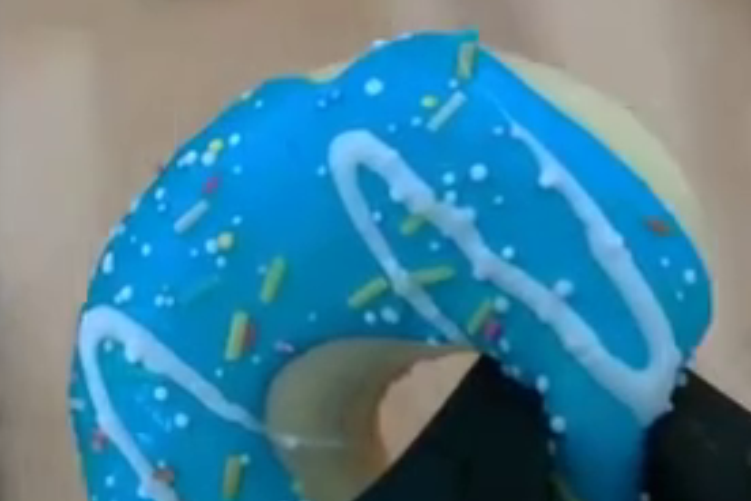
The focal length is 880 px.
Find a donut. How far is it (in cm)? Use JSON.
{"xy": [420, 205], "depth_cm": 8.2}
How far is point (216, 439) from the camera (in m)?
0.090
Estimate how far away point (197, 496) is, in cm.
9.0
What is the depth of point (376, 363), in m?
0.090
